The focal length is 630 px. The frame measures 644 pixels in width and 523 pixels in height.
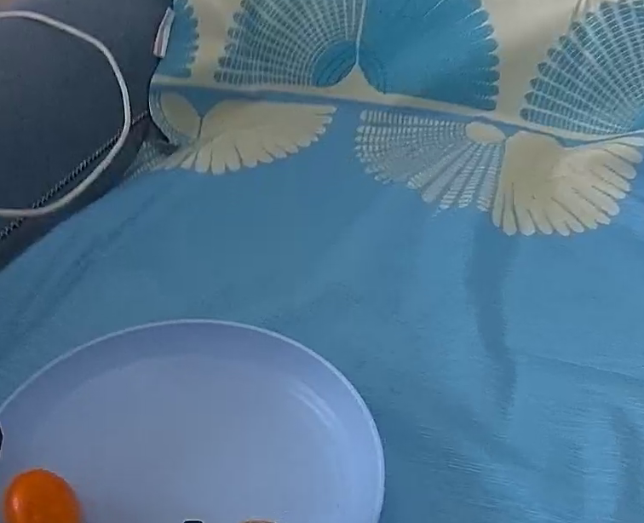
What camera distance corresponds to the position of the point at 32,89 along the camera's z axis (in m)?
0.449

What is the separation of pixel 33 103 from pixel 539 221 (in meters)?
0.387

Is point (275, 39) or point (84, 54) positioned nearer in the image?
point (84, 54)

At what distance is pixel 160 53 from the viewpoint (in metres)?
0.591

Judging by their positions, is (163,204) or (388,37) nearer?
(163,204)

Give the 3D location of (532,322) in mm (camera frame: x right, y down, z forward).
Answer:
(128, 33, 374)

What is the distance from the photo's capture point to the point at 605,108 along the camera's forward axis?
1.719 feet

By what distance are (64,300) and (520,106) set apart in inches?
16.38

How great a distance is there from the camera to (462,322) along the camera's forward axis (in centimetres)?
37.5

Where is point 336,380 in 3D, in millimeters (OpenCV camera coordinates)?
(7, 58, 308)

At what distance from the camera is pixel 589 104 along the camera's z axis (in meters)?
0.528

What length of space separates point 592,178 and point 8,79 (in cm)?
46.0

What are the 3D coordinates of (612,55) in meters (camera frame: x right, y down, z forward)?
(0.255, -0.191, 0.505)

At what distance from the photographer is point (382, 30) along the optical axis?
569mm

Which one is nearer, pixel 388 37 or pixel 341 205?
pixel 341 205

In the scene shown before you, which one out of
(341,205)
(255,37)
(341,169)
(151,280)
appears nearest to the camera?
(151,280)

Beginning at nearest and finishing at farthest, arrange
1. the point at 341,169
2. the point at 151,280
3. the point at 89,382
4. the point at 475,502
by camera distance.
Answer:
the point at 475,502 → the point at 89,382 → the point at 151,280 → the point at 341,169

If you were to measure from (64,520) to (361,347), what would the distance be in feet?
0.615

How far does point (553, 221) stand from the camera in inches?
17.82

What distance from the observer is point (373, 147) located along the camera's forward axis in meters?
0.555

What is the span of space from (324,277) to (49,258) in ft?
0.644

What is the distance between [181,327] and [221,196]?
0.609 ft

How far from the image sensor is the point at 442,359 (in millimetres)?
352
